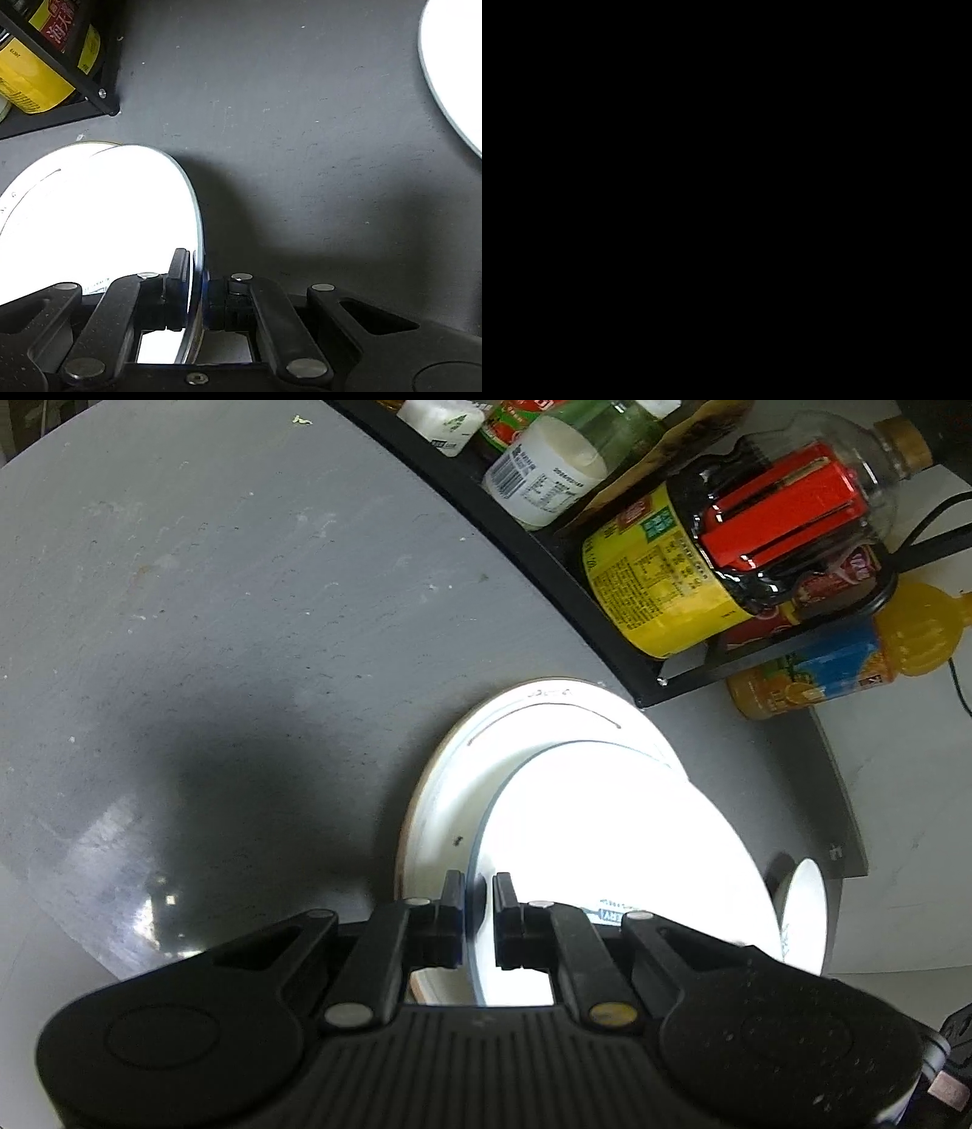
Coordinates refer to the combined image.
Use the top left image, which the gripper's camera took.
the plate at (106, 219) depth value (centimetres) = 18.7
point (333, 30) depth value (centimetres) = 24.3
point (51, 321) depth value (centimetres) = 6.8
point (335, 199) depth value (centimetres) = 20.9
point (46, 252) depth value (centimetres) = 19.0
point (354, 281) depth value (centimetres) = 19.3
